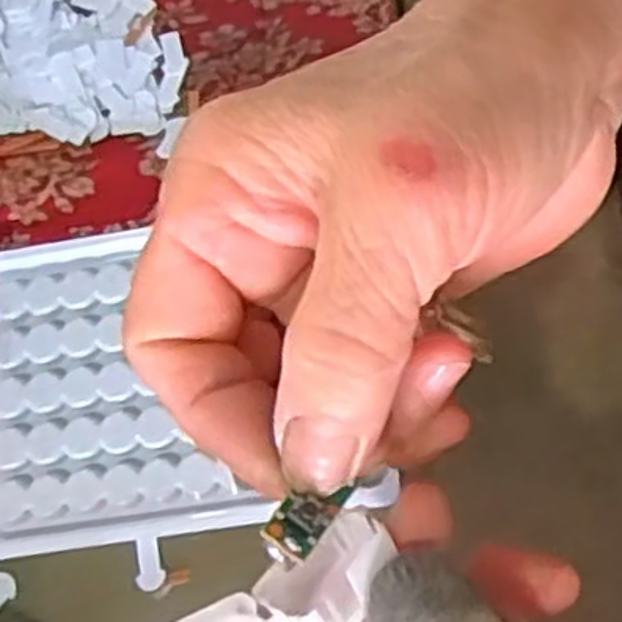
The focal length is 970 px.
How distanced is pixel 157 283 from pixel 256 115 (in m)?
0.038

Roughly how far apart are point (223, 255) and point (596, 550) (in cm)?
15.6

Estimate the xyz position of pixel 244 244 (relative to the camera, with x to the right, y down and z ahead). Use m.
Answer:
(-0.013, -0.013, 0.189)

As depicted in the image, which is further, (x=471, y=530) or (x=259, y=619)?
(x=471, y=530)

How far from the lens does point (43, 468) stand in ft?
0.973

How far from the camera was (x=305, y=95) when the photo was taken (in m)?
0.184

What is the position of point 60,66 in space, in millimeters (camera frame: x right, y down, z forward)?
(-86, -84, 339)

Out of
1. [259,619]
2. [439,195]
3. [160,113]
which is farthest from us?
[160,113]

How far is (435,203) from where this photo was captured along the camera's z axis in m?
0.165

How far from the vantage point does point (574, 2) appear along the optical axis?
0.190m

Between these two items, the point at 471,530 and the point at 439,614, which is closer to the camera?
the point at 439,614

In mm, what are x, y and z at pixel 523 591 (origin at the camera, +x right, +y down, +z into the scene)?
(45, 59, 202)

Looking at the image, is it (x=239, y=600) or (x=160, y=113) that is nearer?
(x=239, y=600)

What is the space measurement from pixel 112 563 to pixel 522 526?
124mm

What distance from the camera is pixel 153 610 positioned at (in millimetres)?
292

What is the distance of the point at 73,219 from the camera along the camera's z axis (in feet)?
1.056

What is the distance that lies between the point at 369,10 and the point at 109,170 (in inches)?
4.13

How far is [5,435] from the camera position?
0.301 m

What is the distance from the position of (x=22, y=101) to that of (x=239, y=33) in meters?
0.078

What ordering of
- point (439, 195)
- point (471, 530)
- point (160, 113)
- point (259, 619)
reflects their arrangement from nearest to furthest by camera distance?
point (439, 195) < point (259, 619) < point (471, 530) < point (160, 113)

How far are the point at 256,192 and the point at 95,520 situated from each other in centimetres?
14.7

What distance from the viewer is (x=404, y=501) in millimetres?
199

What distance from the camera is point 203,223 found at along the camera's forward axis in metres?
0.186
